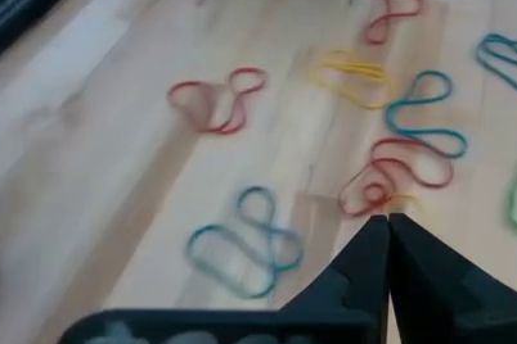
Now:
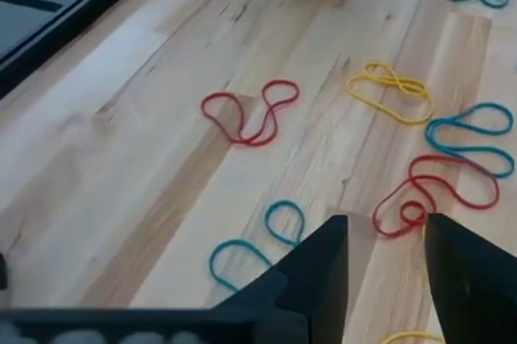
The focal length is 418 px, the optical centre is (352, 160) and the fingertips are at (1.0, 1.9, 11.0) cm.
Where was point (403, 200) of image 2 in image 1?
[366, 182]
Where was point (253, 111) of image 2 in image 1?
[221, 99]
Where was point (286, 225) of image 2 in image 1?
[258, 209]
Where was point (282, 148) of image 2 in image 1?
[251, 136]
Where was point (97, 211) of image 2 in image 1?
[73, 203]
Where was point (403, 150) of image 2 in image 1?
[365, 135]
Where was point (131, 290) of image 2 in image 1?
[113, 278]
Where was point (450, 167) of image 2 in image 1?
[409, 149]
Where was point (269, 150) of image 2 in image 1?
[238, 139]
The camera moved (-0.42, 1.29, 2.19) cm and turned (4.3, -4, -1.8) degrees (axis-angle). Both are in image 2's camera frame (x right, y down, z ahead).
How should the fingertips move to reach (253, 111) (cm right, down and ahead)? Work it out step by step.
Same point in image 1: (221, 99)
Lens distortion: small
With the camera's turn undone = (221, 99) rotated by (-4.3, 4, 1.8) degrees = (255, 128)
Parallax in y = 128 − 111 = 17 px
Pixels from centre = 128 − 160 = -32 px
Depth = (focal length × move down − pixels from centre × move ahead) / parallax = (418 × 1.29 − (-32) × 2.19) / 17 = (539.22 − (-70.08)) / 17 = 609.3 / 17 = 35.8 cm
Right of the camera = (x − centre x) × depth / focal length = (253 − 352) × 35.8 / 418 = -8.5 cm
Down from the camera = (y − centre y) × depth / focal length = (111 − 160) × 35.8 / 418 = -4.2 cm
From the fingertips = (right, down, depth) − fingertips = (-8.5, -4.2, 35.8) − (1.0, 1.9, 11.0) = (-9.5, -6.1, 24.8) cm
Between the fingers? no
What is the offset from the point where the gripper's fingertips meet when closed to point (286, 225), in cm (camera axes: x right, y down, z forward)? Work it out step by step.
Same point in image 1: (258, 209)
Lens distortion: small
With the camera's turn undone = (258, 209) rotated by (-4.3, 4, 1.8) degrees = (285, 238)
Parallax in y = 238 − 225 = 13 px
Pixels from centre = 238 − 160 = 78 px
Depth = (focal length × move down − pixels from centre × move ahead) / parallax = (418 × 1.29 − 78 × 2.19) / 13 = (539.22 − 170.82) / 13 = 368.4 / 13 = 28.3 cm
Right of the camera = (x − centre x) × depth / focal length = (286 − 352) × 28.3 / 418 = -4.5 cm
Down from the camera = (y − centre y) × depth / focal length = (225 − 160) × 28.3 / 418 = 4.4 cm
From the fingertips = (right, down, depth) − fingertips = (-4.5, 4.4, 28.3) − (1.0, 1.9, 11.0) = (-5.5, 2.5, 17.3) cm
Between the fingers? no
